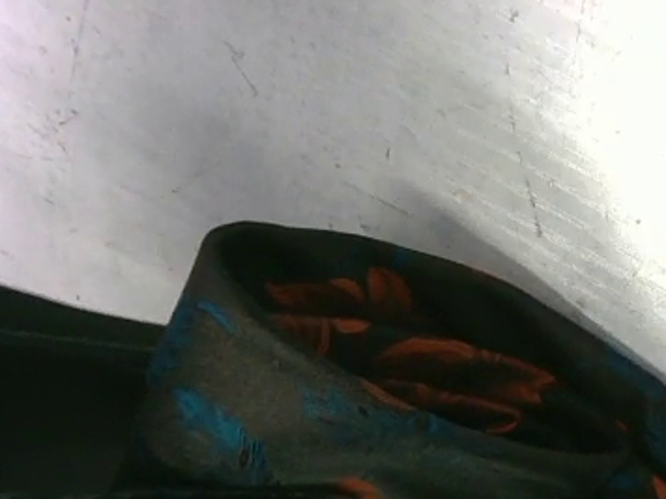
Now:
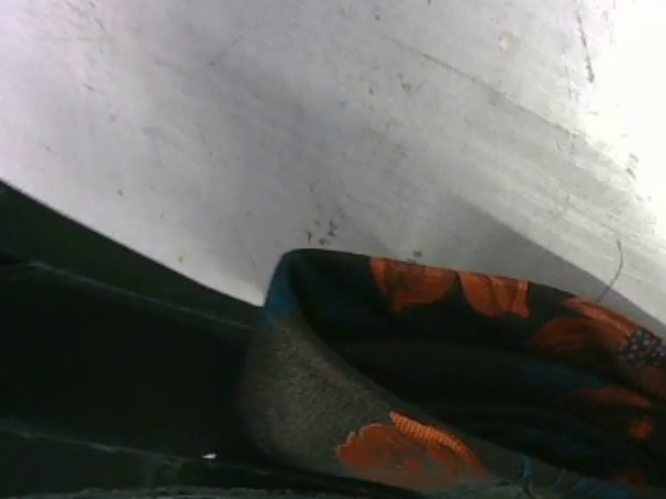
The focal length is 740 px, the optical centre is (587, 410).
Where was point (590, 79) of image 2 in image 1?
[538, 235]
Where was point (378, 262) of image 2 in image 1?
moved
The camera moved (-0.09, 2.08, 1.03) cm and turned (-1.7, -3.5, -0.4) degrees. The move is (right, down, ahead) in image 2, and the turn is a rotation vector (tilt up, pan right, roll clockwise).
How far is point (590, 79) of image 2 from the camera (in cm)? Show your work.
Same point in image 1: (538, 235)
Lens distortion: small
Corrected for the turn = (538, 235) rotated by (1.7, 3.5, 0.4) degrees = (584, 212)
Shift in y = 212 - 79 = 133 px
Pixels from centre = 212 - 410 = -198 px
Depth = (focal length * move down - pixels from centre * move ahead) / shift = (740 * 2.08 - (-198) * 1.03) / 133 = (1539.2 - (-203.94)) / 133 = 1743.14 / 133 = 13.1 cm
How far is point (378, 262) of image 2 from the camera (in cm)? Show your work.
Same point in image 1: it moved, so can't triangulate
Depth: about 12.4 cm
